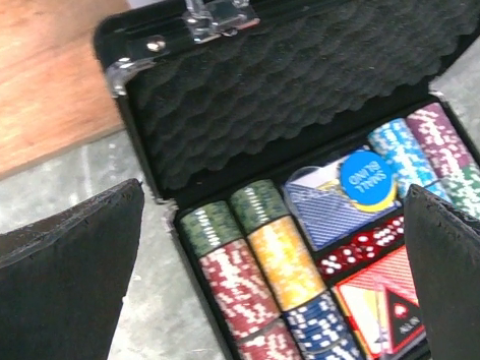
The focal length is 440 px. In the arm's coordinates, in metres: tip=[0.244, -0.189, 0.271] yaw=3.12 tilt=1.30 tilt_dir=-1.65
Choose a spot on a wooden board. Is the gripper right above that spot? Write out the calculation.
Wooden board: pixel (14, 11)
Where the gripper would land: (226, 266)
Error right in the picture: about -0.215 m
Error up in the picture: about 0.229 m
Picture right, in the arm's axes = (cos(yaw), sin(yaw)) = (cos(3.12), sin(3.12)) = (-1.000, 0.022)
Picture up, in the arm's axes = (-sin(yaw), cos(yaw)) = (-0.022, -1.000)
Move = error right * picture right + error up * picture up = -0.215 * (-1.000, 0.022) + 0.229 * (-0.022, -1.000) = (0.210, -0.234) m
Goal = tip + move = (0.244, -0.189) + (0.210, -0.234) = (0.454, -0.423) m
Length of the move = sqrt(0.210^2 + (-0.234)^2) = 0.314 m
Lined up (within 0.02 m)? 0.314 >= 0.02, so no
